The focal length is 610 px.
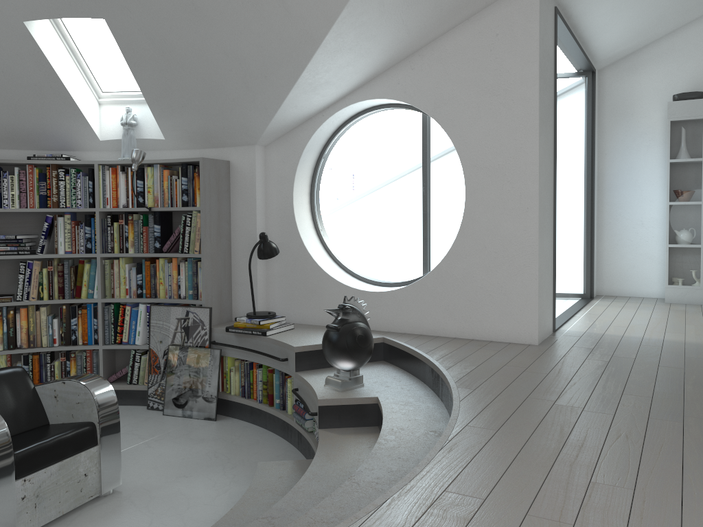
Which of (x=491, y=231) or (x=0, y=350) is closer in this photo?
(x=491, y=231)

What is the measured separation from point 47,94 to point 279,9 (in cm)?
224

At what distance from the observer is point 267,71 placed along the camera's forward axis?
13.6ft

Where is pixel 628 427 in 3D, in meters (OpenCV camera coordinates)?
(1.12, 0.74, 2.47)

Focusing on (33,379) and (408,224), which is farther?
(408,224)

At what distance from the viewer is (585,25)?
17.0 feet

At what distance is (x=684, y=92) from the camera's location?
6250 millimetres

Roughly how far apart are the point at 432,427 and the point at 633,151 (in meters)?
4.76

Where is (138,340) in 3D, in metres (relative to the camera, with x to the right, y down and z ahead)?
(-1.79, 0.79, 5.10)

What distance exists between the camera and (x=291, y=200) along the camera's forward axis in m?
5.01

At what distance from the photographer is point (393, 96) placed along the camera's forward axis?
4.54 metres

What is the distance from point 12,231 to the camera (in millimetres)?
5180

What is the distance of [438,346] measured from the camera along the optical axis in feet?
13.3

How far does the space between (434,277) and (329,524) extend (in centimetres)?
258

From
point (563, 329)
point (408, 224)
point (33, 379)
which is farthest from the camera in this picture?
point (408, 224)

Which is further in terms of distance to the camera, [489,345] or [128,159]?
[128,159]

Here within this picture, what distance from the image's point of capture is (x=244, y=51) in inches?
159

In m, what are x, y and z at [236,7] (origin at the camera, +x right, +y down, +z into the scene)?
(-0.70, -1.45, 3.72)

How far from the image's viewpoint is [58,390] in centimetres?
347

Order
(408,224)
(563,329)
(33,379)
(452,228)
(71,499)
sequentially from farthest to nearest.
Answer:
(452,228) > (408,224) > (33,379) > (563,329) > (71,499)

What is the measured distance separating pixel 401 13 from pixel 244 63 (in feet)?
3.68

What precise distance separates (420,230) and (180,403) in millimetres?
20466

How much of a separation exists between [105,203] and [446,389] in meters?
3.33
